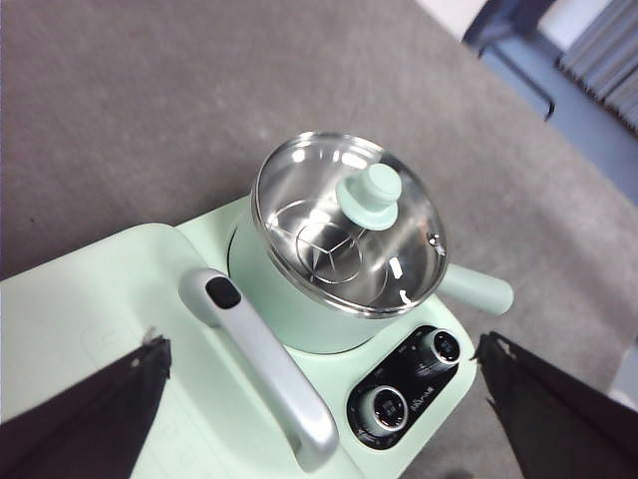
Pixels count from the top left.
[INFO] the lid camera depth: 33 cm.
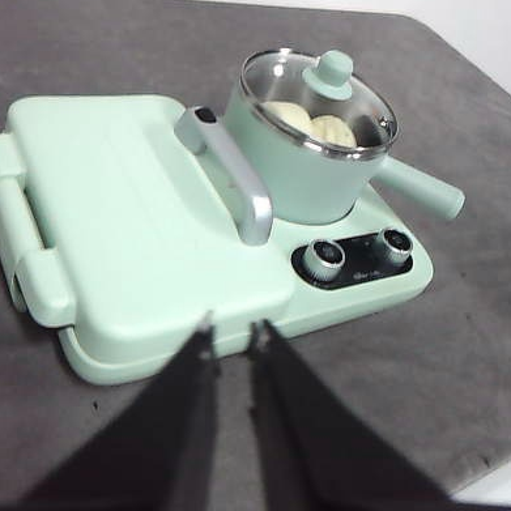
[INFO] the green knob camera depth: 52 cm.
